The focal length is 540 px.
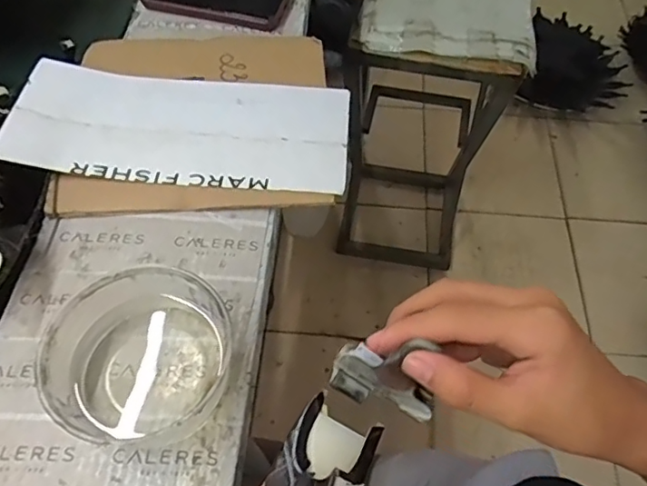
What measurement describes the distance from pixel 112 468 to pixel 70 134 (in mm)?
293

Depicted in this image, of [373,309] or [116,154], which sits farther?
[373,309]

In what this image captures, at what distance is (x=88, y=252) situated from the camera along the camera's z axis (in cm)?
46.4

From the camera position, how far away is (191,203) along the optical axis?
48.6 centimetres

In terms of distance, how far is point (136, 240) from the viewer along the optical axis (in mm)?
471

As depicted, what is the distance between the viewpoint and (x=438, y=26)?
871 mm

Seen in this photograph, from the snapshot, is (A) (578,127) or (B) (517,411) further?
(A) (578,127)

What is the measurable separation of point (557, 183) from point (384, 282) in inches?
24.29

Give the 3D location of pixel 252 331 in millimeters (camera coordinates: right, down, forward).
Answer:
(-55, 68, 431)

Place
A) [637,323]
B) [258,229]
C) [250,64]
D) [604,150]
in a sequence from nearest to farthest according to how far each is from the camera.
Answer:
[258,229]
[250,64]
[637,323]
[604,150]

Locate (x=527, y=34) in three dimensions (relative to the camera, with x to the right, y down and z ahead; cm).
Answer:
(34.3, -34.9, 88.3)

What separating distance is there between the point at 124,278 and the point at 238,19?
354 mm

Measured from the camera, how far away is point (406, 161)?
1.588m

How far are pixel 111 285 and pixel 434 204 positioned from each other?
1.204 meters

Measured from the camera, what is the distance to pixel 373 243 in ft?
4.699

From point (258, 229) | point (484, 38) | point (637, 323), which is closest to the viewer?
point (258, 229)

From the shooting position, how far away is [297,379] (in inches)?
49.08

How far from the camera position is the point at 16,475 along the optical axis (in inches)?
14.82

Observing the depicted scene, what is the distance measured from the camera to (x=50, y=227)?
1.572ft

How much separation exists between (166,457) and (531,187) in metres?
1.362

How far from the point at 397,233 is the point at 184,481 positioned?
1.133 metres

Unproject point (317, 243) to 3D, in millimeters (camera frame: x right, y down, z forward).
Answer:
(-15, -1, 1391)

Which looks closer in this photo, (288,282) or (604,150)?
(288,282)
